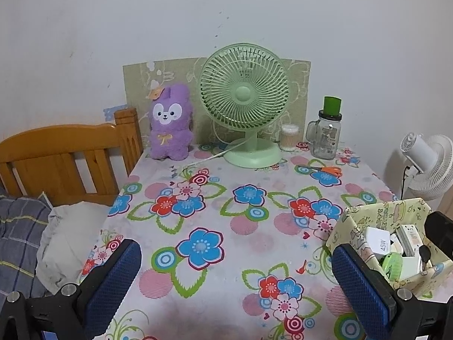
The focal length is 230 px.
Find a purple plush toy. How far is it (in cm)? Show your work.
Position in the image: (171, 136)
Edge pixels: (150, 122), (190, 121)
Apparent span = √((190 - 150)² + (122 - 121)²) = 40 px
Real span ≈ 11.8 cm
Depth = focal length × real span / apparent span = 230 × 11.8 / 40 = 67.8 cm
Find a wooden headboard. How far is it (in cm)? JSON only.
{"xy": [42, 158], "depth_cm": 68.1}
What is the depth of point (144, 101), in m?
0.676
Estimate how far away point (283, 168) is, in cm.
62.6
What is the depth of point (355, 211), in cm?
32.4
